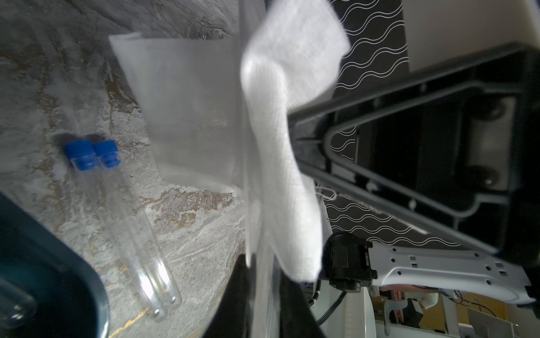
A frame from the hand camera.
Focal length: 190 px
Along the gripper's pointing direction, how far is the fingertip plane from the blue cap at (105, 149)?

8 cm from the fingertips.

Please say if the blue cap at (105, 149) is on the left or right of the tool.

That's left.

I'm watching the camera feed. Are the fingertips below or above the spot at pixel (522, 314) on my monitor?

The fingertips appear above the spot at pixel (522, 314) in the image.

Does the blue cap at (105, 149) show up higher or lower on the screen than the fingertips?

In the photo, the blue cap at (105, 149) appears higher than the fingertips.

